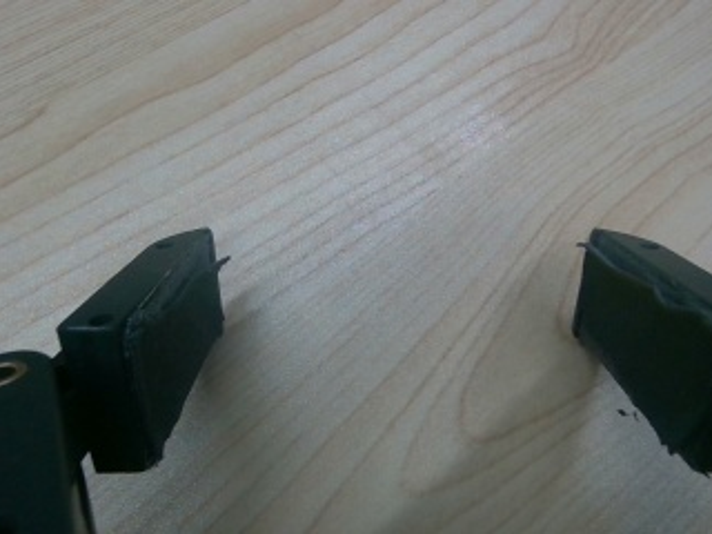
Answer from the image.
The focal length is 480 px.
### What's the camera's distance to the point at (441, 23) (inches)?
6.1 in

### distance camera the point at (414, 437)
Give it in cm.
10.7 cm

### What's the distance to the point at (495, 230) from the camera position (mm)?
126 mm

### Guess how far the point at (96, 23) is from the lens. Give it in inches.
6.2 in

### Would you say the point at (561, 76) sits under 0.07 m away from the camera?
no

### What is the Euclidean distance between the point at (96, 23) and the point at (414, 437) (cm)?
16.0 cm

